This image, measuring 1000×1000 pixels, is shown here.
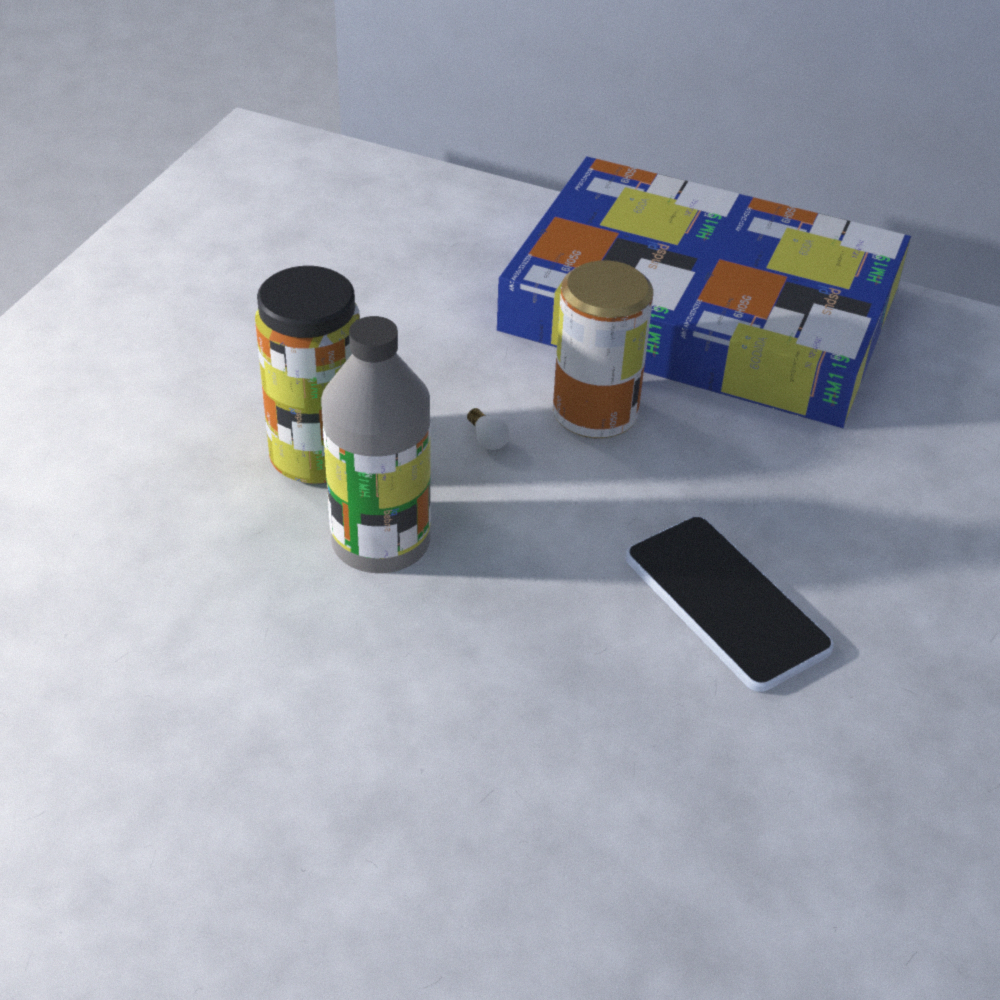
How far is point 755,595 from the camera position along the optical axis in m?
1.014

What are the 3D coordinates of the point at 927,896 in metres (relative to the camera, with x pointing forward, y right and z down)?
(0.862, 0.245, 0.228)

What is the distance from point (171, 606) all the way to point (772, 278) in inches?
21.24

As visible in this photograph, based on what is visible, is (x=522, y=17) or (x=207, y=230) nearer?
(x=207, y=230)

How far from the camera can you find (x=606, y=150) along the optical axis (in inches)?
63.00

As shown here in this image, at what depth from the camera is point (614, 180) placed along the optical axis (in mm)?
1295

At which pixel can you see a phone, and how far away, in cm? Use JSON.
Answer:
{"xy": [729, 603], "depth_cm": 100.8}

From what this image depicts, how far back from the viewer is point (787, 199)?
1.550 meters

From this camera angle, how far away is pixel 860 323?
116.0 cm

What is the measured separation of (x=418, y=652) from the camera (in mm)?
980

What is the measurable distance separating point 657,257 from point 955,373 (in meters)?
0.257

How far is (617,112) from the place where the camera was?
156.5 centimetres

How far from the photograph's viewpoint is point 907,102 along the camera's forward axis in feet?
4.693

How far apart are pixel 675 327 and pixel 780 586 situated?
234mm

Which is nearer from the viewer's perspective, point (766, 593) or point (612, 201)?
point (766, 593)

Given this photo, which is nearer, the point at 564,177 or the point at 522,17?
the point at 522,17

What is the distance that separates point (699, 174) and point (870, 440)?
0.526 meters

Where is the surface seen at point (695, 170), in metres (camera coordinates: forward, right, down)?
(1.572, 0.205, -0.345)

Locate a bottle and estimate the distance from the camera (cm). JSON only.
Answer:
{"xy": [377, 453], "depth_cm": 95.2}
